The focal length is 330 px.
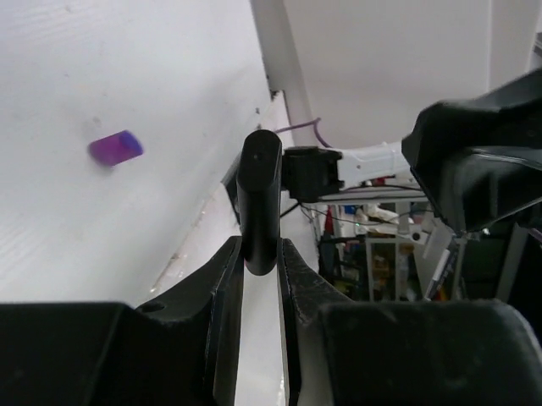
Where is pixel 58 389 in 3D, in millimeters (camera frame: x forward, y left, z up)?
(30, 20, -17)

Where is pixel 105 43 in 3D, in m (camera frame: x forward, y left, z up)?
(0.280, 0.143, 0.140)

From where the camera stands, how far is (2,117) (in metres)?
0.20

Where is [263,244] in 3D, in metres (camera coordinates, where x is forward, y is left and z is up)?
(0.121, 0.004, -0.014)

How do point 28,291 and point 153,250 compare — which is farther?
point 153,250

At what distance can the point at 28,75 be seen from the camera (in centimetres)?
21.7

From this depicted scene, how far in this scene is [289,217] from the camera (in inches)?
31.74

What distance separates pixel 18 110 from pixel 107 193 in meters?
0.09

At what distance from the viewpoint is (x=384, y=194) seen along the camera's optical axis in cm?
82.2

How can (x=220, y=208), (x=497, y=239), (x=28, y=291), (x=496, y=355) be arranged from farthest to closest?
(x=497, y=239) → (x=220, y=208) → (x=28, y=291) → (x=496, y=355)

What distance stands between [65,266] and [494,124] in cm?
31.0

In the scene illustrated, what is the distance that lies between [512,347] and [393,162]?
0.54 m

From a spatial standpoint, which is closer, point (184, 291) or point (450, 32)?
point (184, 291)

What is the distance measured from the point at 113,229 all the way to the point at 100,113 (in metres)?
0.10

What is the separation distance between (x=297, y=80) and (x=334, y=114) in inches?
4.98

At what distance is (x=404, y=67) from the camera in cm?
74.5

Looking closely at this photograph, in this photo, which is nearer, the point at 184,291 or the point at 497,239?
the point at 184,291

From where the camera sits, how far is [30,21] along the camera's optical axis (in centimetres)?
21.9

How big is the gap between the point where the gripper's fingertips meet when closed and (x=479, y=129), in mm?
160

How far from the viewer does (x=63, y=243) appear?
23.8 centimetres

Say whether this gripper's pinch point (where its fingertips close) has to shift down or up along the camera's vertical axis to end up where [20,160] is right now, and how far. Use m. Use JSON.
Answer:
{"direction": "up", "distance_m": 0.047}

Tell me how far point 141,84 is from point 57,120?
108 mm

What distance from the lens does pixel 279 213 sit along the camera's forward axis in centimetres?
11.5

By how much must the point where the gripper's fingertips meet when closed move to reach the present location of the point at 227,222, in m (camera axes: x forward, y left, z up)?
(0.340, 0.062, -0.006)

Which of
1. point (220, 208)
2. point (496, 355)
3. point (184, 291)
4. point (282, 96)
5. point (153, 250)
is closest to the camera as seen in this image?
point (496, 355)

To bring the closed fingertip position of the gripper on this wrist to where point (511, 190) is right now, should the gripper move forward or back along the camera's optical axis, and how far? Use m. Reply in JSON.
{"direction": "forward", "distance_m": 0.056}

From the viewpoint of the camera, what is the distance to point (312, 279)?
95 mm
